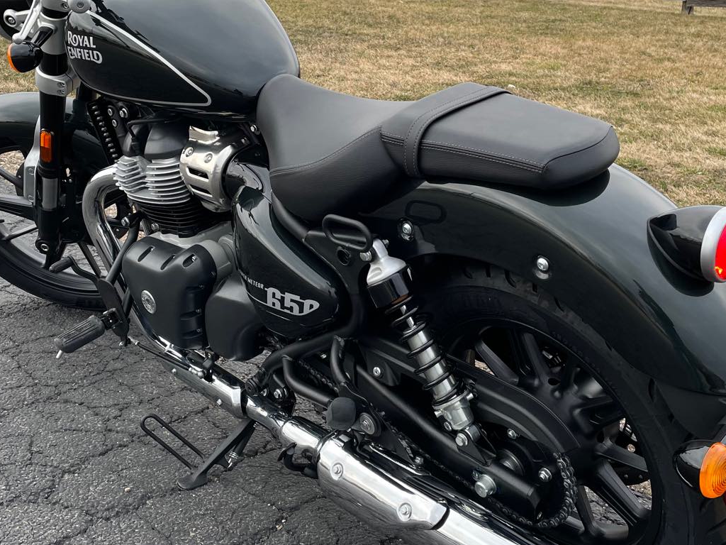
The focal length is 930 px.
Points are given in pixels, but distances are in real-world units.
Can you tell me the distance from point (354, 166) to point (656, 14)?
13879 mm

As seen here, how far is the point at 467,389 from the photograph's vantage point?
2.19m

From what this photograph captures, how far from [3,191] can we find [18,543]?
6.96 feet

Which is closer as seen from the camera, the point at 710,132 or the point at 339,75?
the point at 710,132

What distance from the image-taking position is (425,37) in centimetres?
1104

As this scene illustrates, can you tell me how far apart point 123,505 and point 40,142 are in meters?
1.27

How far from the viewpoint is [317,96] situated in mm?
2418

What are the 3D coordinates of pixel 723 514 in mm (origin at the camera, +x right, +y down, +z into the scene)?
(720, 480, 1938)

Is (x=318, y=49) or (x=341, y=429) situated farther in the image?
(x=318, y=49)

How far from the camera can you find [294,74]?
2.56 m

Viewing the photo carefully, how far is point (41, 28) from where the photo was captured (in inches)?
111

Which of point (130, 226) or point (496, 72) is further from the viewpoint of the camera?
point (496, 72)

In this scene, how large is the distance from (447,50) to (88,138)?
753cm

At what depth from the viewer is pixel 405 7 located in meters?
14.0

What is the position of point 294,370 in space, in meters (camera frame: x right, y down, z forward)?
(-0.18, 0.25, 2.48)

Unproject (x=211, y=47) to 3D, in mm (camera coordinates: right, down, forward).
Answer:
(-414, -616, 2495)

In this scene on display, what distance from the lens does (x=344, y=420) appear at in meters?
2.32

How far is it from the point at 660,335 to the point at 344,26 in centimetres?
1035

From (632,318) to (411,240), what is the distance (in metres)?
0.51

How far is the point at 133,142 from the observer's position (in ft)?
9.31

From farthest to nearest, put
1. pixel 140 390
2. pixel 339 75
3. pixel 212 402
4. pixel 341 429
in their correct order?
pixel 339 75
pixel 140 390
pixel 212 402
pixel 341 429

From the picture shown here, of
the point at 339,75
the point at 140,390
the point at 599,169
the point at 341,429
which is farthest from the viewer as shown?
the point at 339,75

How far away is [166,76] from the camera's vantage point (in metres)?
2.51
